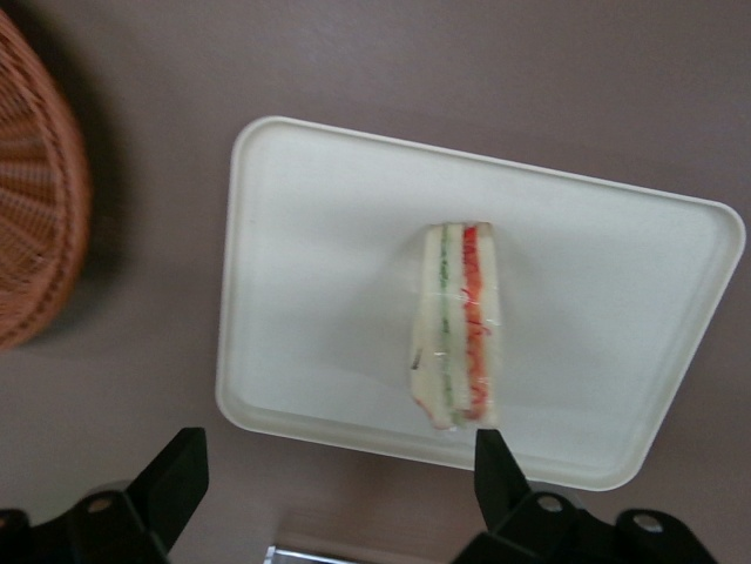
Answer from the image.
The camera defines the axes x right, y down, z forward. What's the position of the sandwich relative to it in centimeters?
Answer:
[5.1, 2.5, 30.1]
